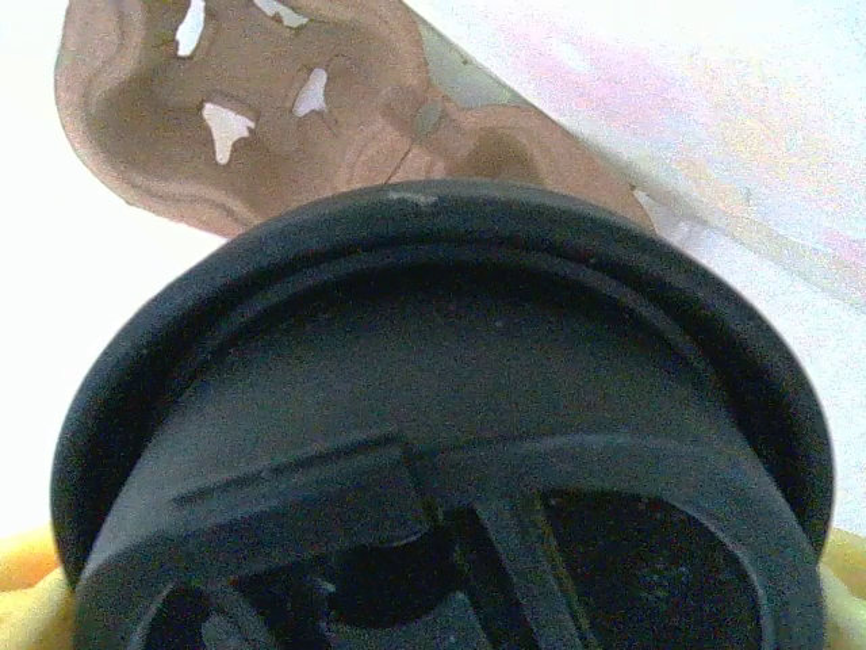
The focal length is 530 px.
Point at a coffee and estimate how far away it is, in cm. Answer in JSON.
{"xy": [447, 447], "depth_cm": 4.6}
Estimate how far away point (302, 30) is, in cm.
22.1
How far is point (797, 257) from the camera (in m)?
0.26
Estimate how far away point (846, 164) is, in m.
0.24
